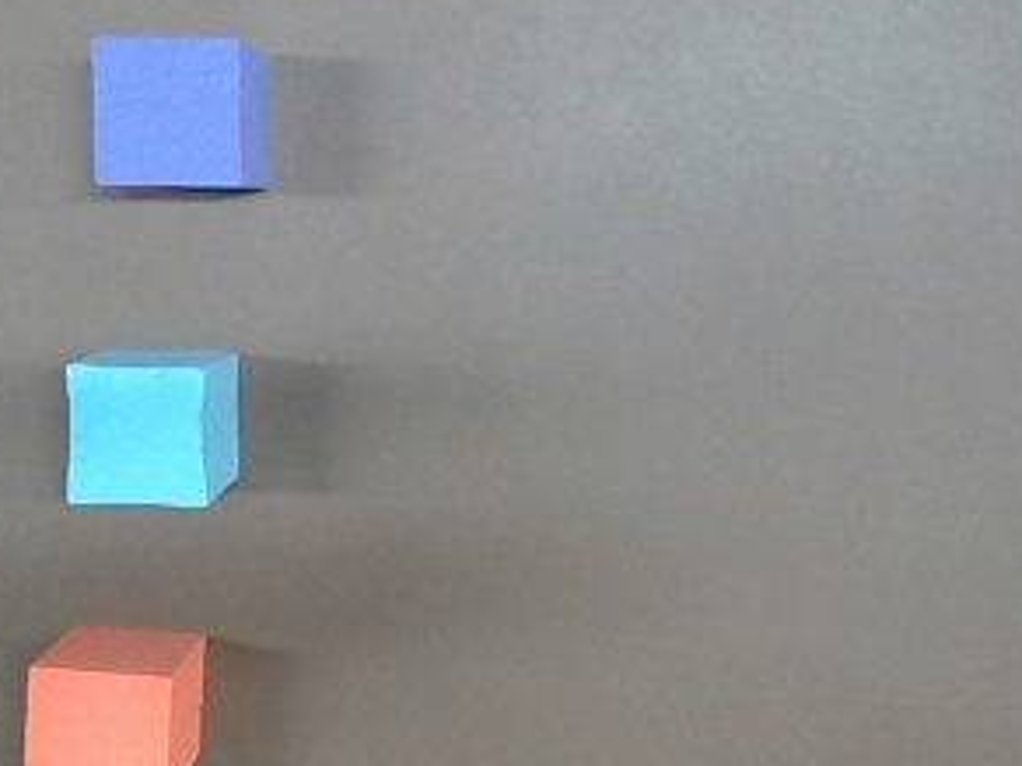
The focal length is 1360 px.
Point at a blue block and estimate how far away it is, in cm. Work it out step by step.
Location: (148, 414)
Edges: (71, 428), (236, 428)
Apparent size = 236 − 71 = 165 px
Actual size ≈ 6.8 cm
Distance = focal length × actual size / apparent size = 1360 × 6.8 / 165 = 56.0 cm
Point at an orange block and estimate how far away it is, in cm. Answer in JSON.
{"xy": [117, 694], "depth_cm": 57.6}
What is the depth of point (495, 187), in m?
0.608
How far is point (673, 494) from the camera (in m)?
0.625
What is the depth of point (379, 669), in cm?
63.6
